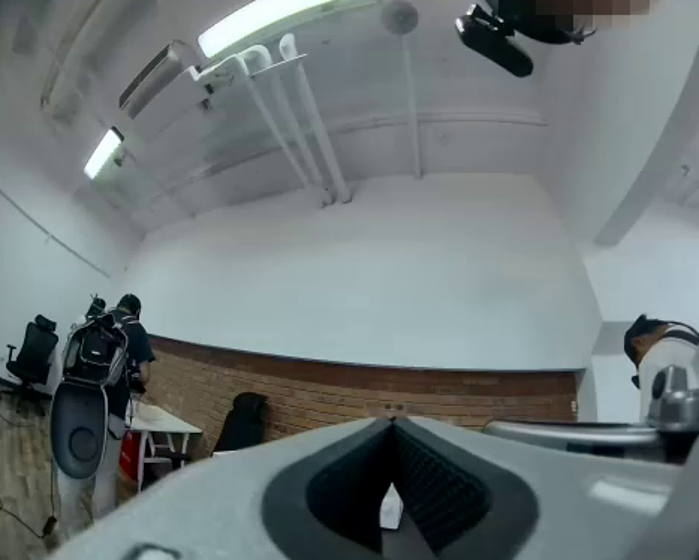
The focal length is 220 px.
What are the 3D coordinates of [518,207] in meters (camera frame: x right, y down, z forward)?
(1.294, -0.621, 1.449)

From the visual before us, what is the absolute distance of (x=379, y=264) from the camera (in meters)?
1.54

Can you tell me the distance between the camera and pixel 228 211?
261.2cm

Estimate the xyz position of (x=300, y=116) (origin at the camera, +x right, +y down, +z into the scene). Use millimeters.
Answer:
(-447, -1358, 1717)

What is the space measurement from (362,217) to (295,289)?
30.61 inches

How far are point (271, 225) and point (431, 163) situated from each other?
5.111ft

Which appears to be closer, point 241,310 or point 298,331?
point 298,331

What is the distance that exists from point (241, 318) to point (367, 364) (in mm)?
1057

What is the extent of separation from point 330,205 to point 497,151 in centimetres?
152.0

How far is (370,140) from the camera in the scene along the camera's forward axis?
1.79 meters

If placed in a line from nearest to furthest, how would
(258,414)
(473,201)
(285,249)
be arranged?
(258,414) < (473,201) < (285,249)

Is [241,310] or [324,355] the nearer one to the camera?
[324,355]

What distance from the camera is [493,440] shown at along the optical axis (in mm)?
60

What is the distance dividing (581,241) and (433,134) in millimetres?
1360

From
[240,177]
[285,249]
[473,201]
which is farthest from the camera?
[240,177]

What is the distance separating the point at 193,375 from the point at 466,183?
2.88 metres

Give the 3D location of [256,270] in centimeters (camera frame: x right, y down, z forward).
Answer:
(-77.8, -9.1, 189.2)

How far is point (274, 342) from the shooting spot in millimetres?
1477

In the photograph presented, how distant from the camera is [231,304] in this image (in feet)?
5.88

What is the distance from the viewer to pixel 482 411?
975mm

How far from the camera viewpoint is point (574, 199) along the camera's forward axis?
1046mm

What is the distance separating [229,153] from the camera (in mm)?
2222
